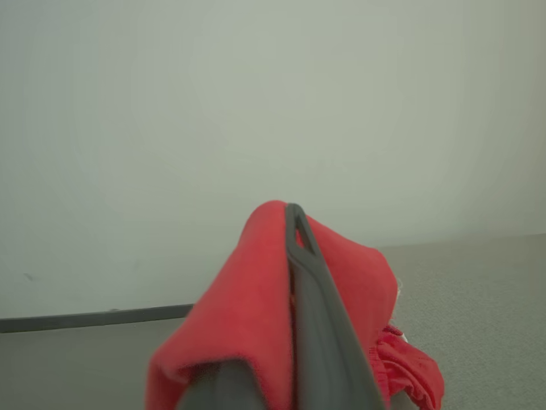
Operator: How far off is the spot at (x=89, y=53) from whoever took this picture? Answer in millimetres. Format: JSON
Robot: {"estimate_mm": 638}
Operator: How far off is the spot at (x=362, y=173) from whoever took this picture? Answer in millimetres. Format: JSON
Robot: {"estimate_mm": 877}
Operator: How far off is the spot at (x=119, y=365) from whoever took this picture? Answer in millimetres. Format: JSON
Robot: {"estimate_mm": 730}
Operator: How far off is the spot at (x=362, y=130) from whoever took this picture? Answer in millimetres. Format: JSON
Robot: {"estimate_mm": 826}
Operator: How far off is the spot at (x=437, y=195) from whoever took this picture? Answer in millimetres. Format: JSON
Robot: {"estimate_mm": 963}
